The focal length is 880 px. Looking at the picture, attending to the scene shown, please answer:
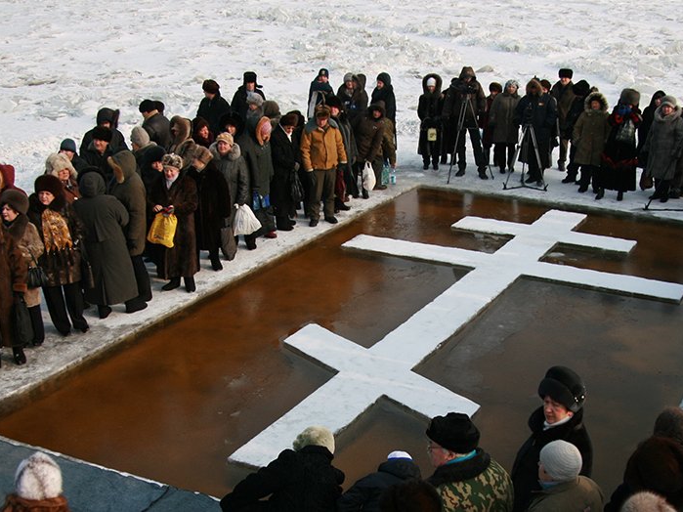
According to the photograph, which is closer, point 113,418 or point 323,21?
point 113,418

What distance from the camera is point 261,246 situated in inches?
386

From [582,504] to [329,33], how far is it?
2270 centimetres

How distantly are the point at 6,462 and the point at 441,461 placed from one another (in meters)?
3.20

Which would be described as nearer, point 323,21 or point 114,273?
point 114,273

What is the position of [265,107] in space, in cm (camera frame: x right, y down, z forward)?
(-96, -186, 1105)

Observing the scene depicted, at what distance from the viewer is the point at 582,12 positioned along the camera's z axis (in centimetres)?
3002

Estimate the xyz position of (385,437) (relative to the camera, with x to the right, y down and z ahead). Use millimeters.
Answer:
(312, 1288, 6272)

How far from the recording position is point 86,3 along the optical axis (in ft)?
101

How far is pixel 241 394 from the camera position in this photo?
269 inches

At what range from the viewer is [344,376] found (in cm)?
699

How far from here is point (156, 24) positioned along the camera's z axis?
89.2 feet

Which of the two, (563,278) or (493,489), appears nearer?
(493,489)

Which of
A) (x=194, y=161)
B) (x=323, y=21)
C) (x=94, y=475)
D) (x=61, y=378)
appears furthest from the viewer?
(x=323, y=21)

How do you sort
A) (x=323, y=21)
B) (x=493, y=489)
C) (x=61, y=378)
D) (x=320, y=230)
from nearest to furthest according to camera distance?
(x=493, y=489) → (x=61, y=378) → (x=320, y=230) → (x=323, y=21)

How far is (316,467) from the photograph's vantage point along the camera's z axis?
398cm

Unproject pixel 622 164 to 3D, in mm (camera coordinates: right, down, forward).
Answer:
(3589, -1165, 11280)

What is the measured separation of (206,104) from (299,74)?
364 inches

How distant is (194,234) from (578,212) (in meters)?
5.21

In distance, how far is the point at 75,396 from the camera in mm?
6796

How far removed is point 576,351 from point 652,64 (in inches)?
648

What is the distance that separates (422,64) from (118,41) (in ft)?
29.1

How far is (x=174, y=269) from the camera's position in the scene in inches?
333
